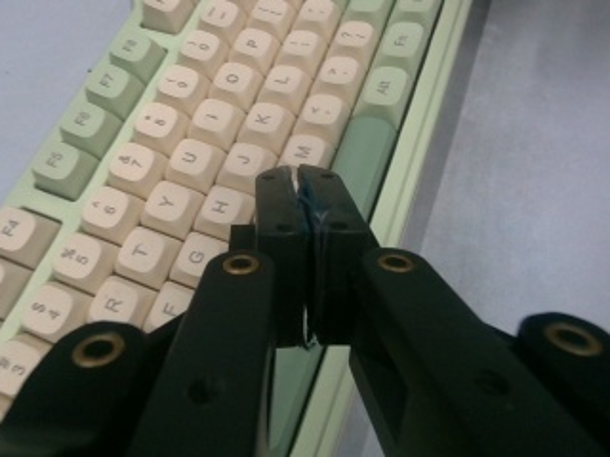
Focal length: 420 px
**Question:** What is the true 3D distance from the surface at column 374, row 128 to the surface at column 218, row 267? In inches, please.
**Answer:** Approx. 3.6 inches

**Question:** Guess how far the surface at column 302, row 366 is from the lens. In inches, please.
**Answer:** Approx. 4.7 inches

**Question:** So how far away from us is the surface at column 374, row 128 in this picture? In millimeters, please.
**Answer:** Approx. 147 millimeters

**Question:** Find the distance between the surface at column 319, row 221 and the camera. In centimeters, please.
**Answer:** Approx. 8.8 centimeters

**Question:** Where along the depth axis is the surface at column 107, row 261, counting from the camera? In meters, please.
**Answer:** Approx. 0.133 meters

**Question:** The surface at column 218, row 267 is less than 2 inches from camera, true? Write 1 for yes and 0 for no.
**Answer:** 0

